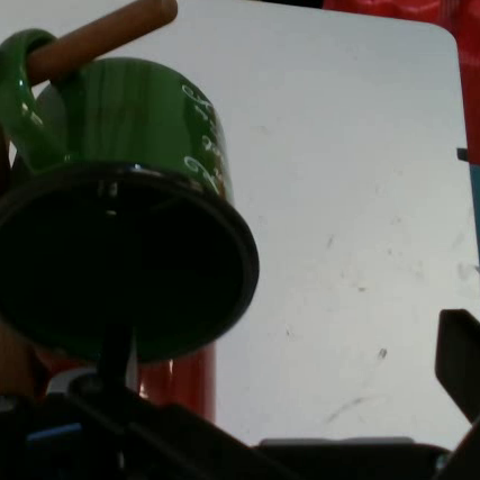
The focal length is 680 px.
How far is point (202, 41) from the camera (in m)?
0.678
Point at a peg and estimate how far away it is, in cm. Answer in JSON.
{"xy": [98, 37], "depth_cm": 18.7}
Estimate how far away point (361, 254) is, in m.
0.507
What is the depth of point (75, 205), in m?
0.273
